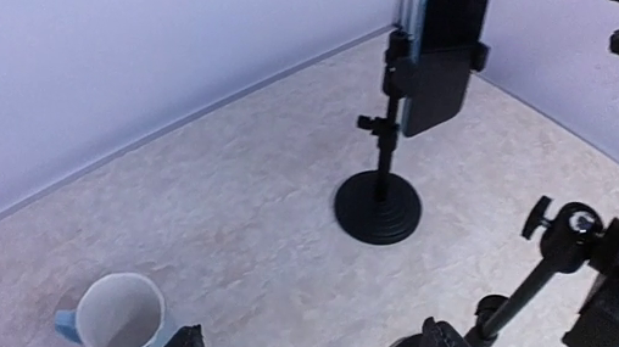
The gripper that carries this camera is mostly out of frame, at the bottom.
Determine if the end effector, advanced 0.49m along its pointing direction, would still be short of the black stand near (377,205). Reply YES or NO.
NO
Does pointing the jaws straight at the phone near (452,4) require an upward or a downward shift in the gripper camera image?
up
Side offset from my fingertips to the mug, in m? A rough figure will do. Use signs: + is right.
-0.19
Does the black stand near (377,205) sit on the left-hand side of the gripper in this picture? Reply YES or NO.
NO
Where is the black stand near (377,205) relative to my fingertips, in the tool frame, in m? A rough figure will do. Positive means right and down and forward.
(0.09, 0.23, 0.37)
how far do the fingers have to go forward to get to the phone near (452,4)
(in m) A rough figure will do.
0.24
